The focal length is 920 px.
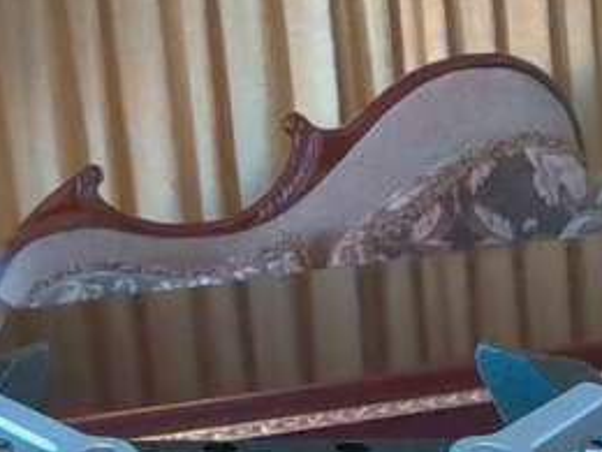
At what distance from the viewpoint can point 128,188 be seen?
2.918 m

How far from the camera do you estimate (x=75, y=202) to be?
92.40 inches

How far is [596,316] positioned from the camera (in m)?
0.984

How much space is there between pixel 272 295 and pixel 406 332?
9.65 inches

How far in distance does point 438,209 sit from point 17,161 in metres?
1.361

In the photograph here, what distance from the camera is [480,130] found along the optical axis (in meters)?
2.476

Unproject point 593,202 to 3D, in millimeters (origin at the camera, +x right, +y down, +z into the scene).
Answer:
(719, -62, 2329)

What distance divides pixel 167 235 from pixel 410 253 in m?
0.633

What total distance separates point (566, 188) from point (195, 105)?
1198mm

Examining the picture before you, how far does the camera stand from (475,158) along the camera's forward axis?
2.308 m

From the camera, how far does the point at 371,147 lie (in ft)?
8.185

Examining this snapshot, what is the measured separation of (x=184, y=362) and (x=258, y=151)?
2072 millimetres

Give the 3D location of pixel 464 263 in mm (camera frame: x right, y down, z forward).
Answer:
(215, 47, 1250)

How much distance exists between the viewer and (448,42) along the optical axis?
3.098 metres

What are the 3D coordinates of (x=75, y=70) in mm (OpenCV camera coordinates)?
(-717, -494, 2825)

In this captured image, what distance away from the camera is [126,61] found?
285.4cm

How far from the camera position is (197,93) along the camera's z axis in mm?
2915

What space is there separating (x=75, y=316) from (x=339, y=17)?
6.661 ft
